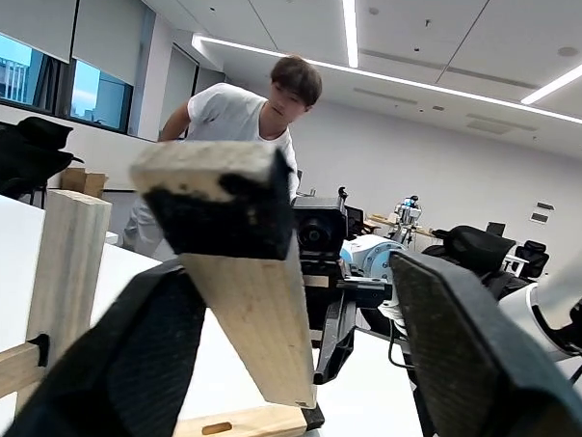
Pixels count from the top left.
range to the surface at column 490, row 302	6 centimeters
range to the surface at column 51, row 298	19 centimeters
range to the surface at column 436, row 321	6 centimeters
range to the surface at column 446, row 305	6 centimeters
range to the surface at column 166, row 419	6 centimeters
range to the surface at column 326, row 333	16 centimeters
